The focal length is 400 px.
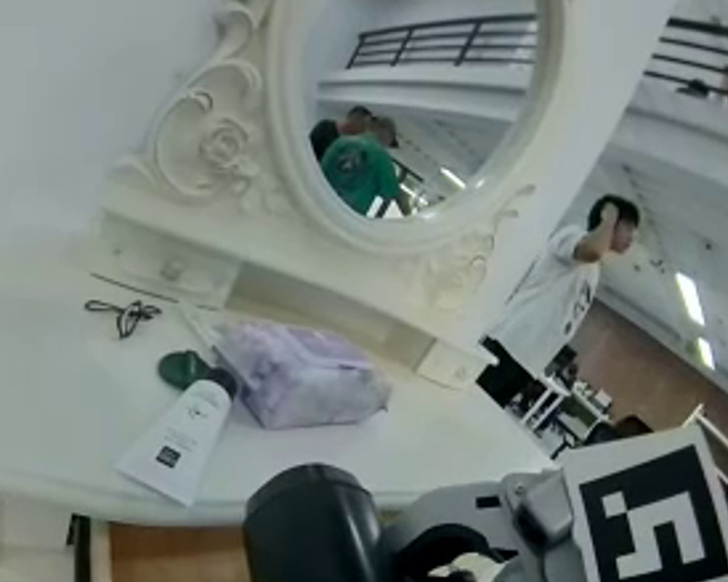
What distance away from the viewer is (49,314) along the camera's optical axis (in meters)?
0.282

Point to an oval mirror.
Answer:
[423, 51]

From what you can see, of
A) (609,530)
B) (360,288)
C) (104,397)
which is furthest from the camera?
(360,288)

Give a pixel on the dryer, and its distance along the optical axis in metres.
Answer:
(320, 535), 0.156 metres

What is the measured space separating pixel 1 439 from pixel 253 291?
0.398m

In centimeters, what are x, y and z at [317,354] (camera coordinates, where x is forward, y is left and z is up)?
(34.9, 3.9, -5.5)

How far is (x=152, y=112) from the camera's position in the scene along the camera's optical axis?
0.482 metres

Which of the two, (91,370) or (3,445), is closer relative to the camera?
(3,445)

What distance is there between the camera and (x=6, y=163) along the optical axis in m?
0.400

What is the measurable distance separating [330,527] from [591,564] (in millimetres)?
112

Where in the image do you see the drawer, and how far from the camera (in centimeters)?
(168, 570), 26.0 centimeters

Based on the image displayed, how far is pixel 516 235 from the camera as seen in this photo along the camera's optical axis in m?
0.869

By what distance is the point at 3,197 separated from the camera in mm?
409

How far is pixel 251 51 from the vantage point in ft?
1.604

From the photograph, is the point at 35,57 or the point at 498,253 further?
the point at 498,253

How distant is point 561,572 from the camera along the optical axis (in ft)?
0.496

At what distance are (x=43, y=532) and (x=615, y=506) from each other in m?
0.369

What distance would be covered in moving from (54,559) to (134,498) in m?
0.153

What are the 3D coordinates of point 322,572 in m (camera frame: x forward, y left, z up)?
(0.145, 0.012, -0.120)

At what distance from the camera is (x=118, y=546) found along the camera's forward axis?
0.816ft
